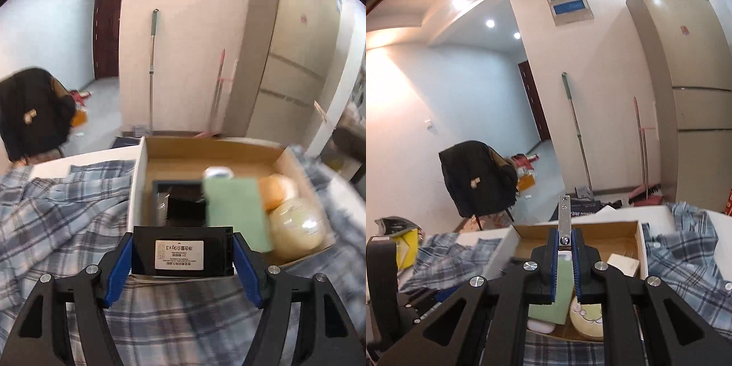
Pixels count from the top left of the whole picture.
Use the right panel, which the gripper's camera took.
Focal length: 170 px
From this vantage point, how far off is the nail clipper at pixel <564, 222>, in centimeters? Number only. 12.4
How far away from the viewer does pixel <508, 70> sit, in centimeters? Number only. 320.6
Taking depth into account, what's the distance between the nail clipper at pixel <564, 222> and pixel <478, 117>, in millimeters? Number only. 2719
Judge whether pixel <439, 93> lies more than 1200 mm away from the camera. Yes.
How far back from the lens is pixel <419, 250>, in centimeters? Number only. 36.8
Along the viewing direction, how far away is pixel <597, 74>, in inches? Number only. 44.8
